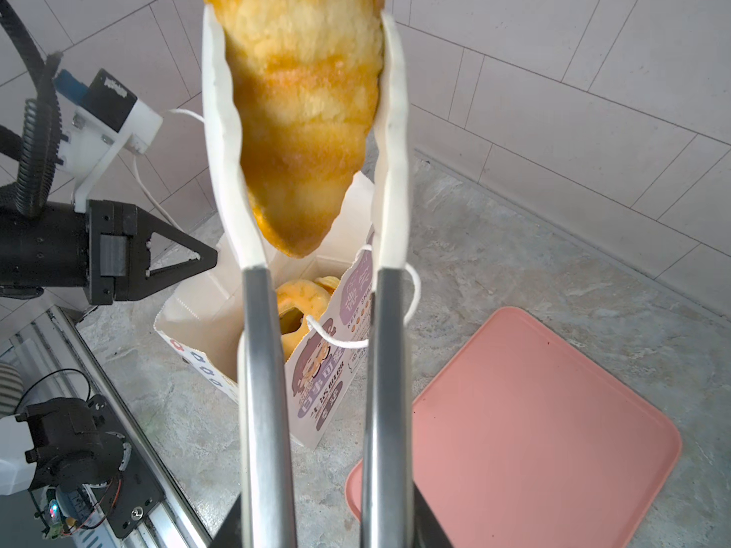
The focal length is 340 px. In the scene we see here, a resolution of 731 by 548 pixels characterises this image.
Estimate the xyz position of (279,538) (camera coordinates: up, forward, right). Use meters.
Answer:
(-0.045, 0.056, -0.016)

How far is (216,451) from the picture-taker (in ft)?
1.48

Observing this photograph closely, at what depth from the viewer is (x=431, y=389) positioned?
19.47 inches

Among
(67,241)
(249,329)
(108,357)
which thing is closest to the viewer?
(249,329)

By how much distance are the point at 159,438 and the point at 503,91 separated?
29.26 inches

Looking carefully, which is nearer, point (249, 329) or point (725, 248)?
point (249, 329)

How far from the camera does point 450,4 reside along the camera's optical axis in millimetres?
569

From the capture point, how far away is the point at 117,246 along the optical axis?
0.21 m

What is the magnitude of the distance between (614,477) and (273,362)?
1.808ft

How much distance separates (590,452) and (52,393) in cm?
81.3

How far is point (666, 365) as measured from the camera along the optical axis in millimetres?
525

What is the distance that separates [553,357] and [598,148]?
29.9cm

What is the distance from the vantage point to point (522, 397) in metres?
0.49

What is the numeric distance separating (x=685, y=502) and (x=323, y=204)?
590 mm

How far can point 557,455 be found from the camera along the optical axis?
0.45m

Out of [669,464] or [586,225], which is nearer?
[669,464]

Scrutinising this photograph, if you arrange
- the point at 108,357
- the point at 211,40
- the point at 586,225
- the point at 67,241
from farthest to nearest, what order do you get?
the point at 586,225
the point at 108,357
the point at 67,241
the point at 211,40

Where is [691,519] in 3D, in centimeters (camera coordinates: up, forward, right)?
(-27.7, 42.7, 39.0)

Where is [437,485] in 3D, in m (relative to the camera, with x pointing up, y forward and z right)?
(-0.260, 0.430, 0.091)

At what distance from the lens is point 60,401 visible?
35.7cm

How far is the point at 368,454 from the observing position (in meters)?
0.06

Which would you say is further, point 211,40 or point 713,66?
point 713,66

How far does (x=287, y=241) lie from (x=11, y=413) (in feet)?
2.18
